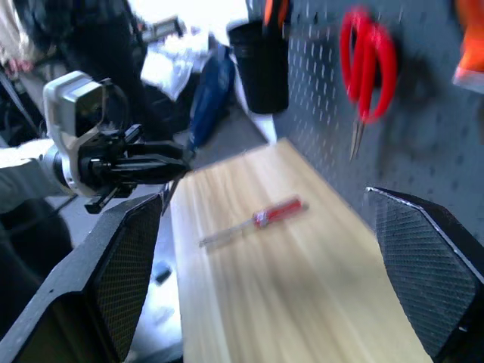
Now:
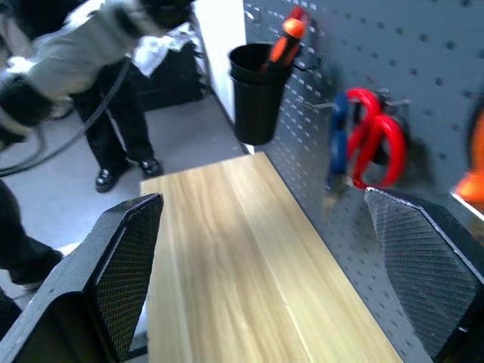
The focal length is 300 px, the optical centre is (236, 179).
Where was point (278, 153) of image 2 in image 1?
[298, 132]
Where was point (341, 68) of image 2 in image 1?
[335, 13]
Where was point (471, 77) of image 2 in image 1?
out of view
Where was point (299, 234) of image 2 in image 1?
[327, 207]
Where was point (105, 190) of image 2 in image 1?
hidden
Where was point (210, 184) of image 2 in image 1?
[235, 175]
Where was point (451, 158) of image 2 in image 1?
[454, 54]
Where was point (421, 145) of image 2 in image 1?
[421, 59]
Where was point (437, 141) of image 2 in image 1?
[436, 43]
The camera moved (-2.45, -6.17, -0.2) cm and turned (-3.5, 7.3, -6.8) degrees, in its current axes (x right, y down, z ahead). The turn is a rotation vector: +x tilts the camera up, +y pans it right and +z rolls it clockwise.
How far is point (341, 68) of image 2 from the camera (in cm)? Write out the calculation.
Match in image 1: (335, 13)
Lens distortion: small
With the camera's turn undone = (335, 13) rotated by (3.5, -7.3, 6.8) degrees = (317, 6)
Parallax in y = 6 − 68 = -62 px
Pixels from centre = 6 − 179 = -173 px
Depth = (focal length × move down − pixels from centre × move ahead) ÷ parallax = (300 × (-6.17) − (-173) × (-0.2)) ÷ (-62) = (-1851 − 34.6) ÷ (-62) = -1885.6 ÷ (-62) = 30.4 cm
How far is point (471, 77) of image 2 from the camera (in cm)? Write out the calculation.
Match in image 1: out of view, so can't triangulate
Depth ≈ 17.8 cm
